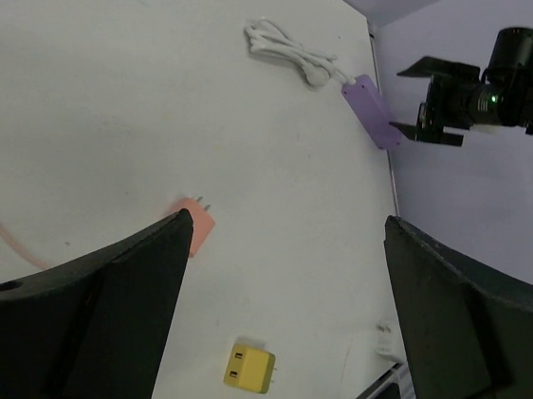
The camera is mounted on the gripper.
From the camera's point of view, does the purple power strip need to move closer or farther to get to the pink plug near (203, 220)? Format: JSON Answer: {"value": "closer"}
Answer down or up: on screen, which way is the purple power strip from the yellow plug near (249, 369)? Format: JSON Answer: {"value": "up"}
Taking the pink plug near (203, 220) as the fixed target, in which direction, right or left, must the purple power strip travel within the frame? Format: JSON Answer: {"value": "left"}
